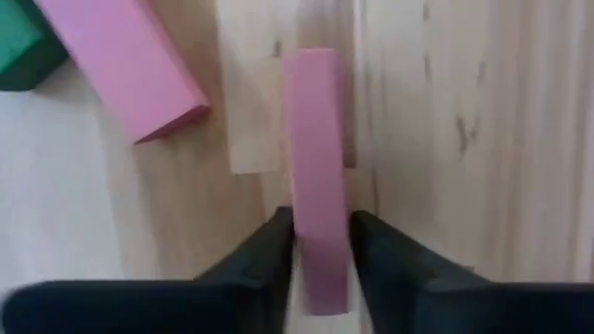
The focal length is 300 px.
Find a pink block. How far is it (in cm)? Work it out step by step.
Pixel: (316, 176)
Edges: (309, 48), (324, 315)
Size in the image = sqrt((324 - 309)^2 + (315 - 48)^2) = 267 px
Real size ≈ 7.1 cm
Depth = focal length * real size / size in the image = 300 * 7.1 / 267 = 8.0 cm
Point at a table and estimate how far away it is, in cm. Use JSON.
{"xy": [465, 139], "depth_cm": 9.5}
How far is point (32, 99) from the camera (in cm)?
9.1
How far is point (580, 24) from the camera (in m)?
0.089
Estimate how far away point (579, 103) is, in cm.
9.4
